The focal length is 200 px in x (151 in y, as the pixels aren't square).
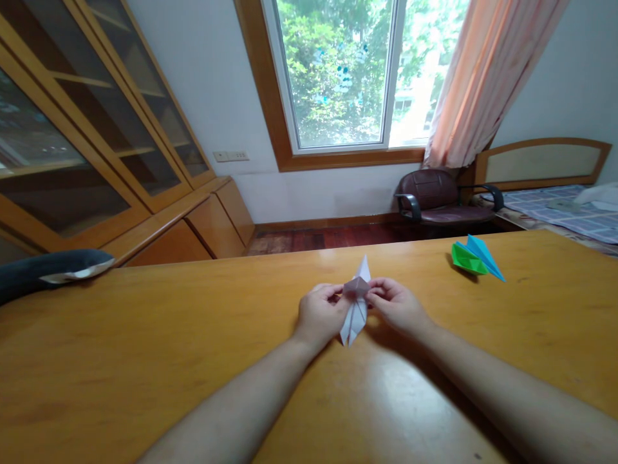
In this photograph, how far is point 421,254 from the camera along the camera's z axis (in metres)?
0.517

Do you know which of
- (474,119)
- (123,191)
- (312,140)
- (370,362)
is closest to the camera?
(370,362)

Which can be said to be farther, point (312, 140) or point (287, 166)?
point (312, 140)

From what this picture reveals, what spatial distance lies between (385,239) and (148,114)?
1.843 metres

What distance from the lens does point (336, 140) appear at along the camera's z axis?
503.7 centimetres

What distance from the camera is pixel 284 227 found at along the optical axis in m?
2.014

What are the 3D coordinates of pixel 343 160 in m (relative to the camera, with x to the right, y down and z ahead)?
(0.276, -0.757, 1.578)

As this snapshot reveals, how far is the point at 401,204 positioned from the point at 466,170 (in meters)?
0.685

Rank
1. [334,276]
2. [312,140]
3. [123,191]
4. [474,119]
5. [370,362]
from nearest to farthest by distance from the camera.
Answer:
[370,362], [334,276], [123,191], [474,119], [312,140]

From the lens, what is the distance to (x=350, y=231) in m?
1.928

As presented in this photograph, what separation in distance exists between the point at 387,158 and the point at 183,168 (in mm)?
1439

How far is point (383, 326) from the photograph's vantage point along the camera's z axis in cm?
35.0

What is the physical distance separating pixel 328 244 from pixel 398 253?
49.99 inches

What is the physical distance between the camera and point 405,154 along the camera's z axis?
156.6 cm

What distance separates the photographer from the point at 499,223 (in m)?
1.289

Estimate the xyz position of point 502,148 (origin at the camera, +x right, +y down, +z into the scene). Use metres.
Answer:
(1.409, -0.807, 1.331)

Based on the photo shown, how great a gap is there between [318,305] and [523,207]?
177.6cm

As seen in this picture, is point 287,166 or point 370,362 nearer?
point 370,362

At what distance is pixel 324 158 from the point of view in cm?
157.1

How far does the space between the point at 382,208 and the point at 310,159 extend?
0.858m

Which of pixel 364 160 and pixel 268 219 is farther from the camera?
pixel 268 219

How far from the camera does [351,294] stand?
0.335m

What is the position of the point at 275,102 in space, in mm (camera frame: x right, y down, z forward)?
(-210, -1089, 1298)
